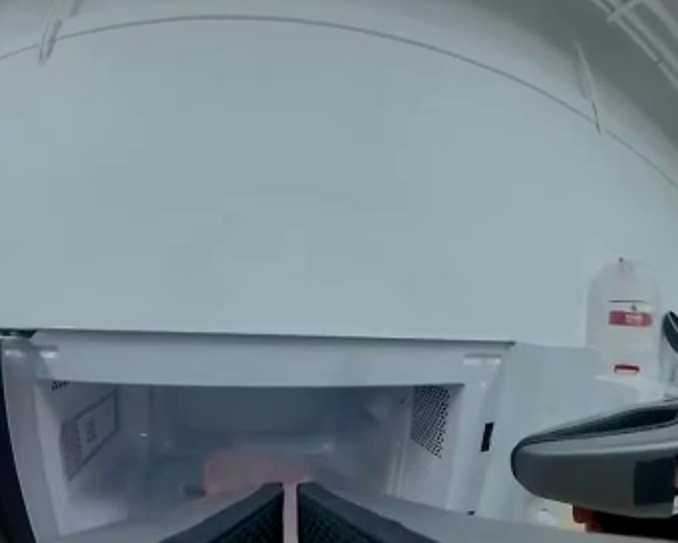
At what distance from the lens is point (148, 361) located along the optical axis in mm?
133

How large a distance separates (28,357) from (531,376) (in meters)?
0.317

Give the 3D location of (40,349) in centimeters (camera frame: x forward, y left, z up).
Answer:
(11.1, 16.1, -3.4)

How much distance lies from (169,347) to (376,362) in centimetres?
11.9

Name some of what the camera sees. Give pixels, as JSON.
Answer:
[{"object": "pinkish cup", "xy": [247, 468]}]

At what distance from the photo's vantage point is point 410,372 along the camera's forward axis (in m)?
0.182

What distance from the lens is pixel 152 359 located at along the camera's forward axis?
0.134m

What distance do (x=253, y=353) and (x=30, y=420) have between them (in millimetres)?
139

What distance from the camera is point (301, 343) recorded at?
160mm

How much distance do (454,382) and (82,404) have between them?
12.60 inches

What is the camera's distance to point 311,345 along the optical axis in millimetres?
162

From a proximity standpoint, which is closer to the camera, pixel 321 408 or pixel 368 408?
pixel 368 408

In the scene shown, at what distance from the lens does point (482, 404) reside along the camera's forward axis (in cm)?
19.9

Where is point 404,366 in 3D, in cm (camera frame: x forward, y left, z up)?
(18.0, -4.2, -5.8)

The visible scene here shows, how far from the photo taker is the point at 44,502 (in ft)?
0.296

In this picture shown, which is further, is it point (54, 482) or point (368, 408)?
point (368, 408)

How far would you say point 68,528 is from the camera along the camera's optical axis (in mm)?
99

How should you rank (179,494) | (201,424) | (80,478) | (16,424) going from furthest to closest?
(201,424)
(179,494)
(80,478)
(16,424)
